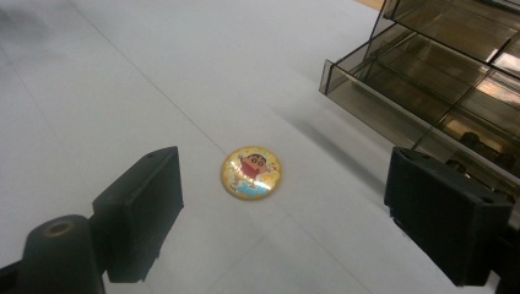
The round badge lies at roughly 19 centimetres from the camera.
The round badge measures 4 centimetres across.
